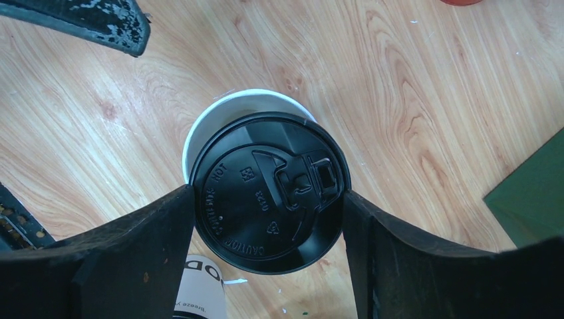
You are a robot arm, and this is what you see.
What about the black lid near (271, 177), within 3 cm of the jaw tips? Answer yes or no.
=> Yes.
